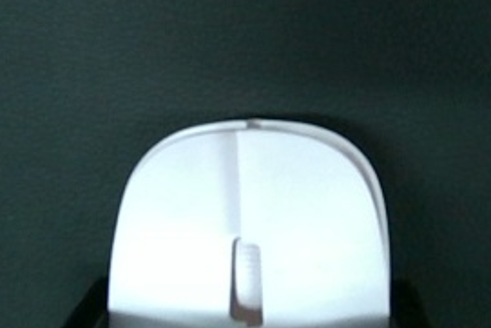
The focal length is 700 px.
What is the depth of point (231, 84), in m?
0.158
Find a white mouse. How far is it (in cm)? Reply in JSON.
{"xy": [249, 296], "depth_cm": 13.3}
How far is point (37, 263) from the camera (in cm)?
16.7
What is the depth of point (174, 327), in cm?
13.3
